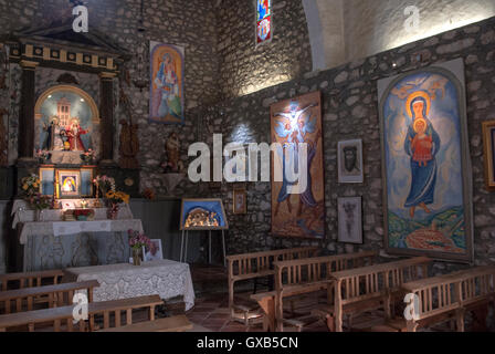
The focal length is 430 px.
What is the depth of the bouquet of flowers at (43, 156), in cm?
838.7
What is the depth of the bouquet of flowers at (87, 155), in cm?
885.9
